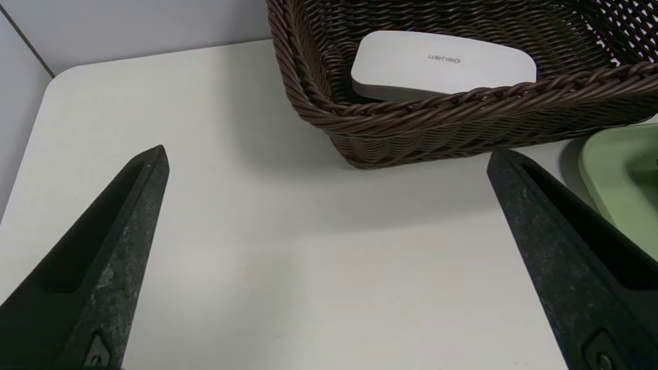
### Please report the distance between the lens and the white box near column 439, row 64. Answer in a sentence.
Measured from the camera, the white box near column 439, row 64 is 31.4 cm away.

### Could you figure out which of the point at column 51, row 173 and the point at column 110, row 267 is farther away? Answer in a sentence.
Comparing the point at column 110, row 267 and the point at column 51, row 173, the more distant object is the point at column 51, row 173.

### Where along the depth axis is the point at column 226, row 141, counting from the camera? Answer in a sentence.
The point at column 226, row 141 lies at roughly 34.2 cm from the camera.

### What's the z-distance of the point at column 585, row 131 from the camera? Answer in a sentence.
The point at column 585, row 131 has a depth from the camera of 32.2 cm.

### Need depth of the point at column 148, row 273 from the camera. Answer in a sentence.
The point at column 148, row 273 has a depth from the camera of 28.4 cm.

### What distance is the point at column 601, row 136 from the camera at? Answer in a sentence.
Judging by eye, the point at column 601, row 136 is 31.5 cm from the camera.

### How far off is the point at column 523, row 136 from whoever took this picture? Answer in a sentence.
The picture puts the point at column 523, row 136 at a depth of 30.9 cm.

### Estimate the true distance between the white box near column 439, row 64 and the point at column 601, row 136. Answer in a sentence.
The distance separating the white box near column 439, row 64 and the point at column 601, row 136 is roughly 12.2 cm.

